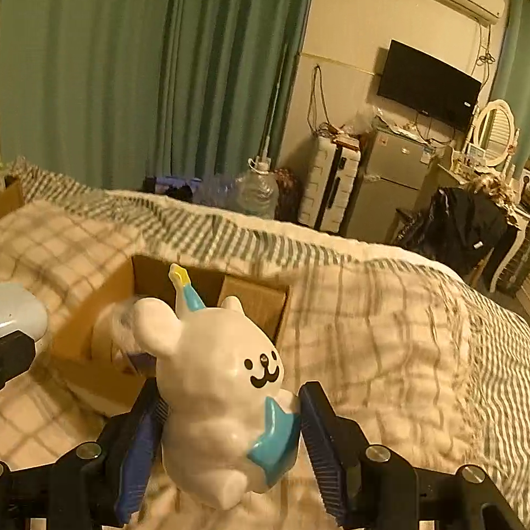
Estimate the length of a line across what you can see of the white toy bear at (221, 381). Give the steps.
Actual span ≈ 3.9 cm
Opposite edges: (161, 395), (283, 368)
Apparent span = √((283 - 161)² + (395 - 368)²) = 125 px
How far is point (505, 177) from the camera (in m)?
1.829
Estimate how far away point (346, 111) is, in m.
1.956
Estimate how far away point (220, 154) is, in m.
2.349
